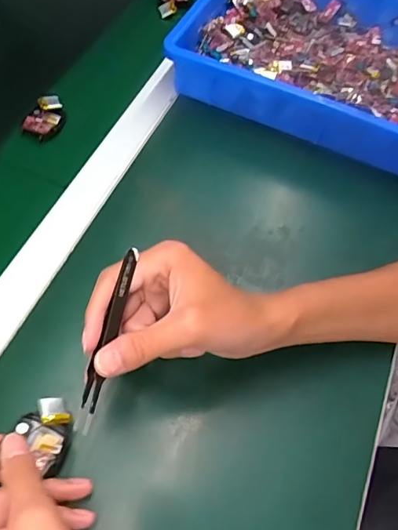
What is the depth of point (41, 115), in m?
0.511
